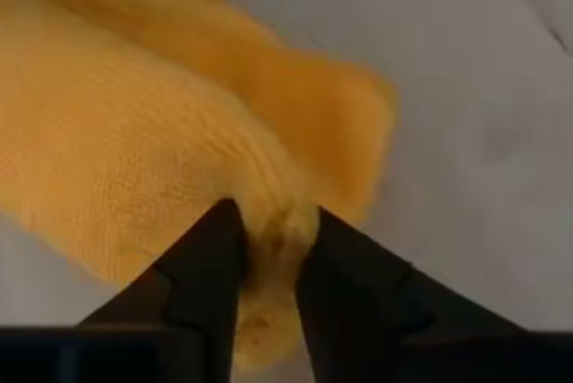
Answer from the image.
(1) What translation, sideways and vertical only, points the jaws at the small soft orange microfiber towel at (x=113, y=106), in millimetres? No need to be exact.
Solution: left: 37; up: 20
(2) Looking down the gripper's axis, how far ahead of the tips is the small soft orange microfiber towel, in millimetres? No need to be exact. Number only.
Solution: 23
